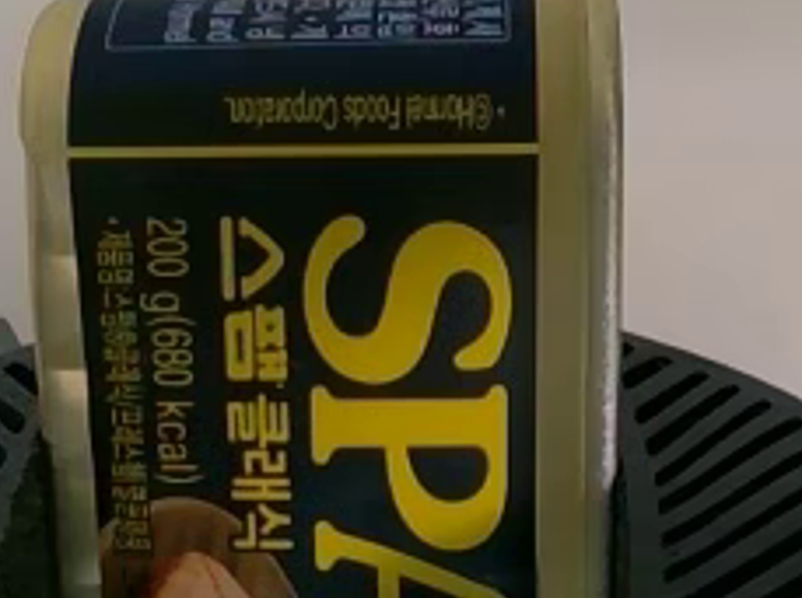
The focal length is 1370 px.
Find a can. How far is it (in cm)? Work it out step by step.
Pixel: (330, 470)
Endpoints: (54, 454), (611, 454)
Apparent size = 611 - 54 = 557 px
Real size ≈ 4.5 cm
Distance from the camera = focal length * real size / apparent size = 1370 * 4.5 / 557 = 11.1 cm
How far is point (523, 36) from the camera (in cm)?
10.7
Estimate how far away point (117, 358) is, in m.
0.110
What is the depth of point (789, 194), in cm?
36.4
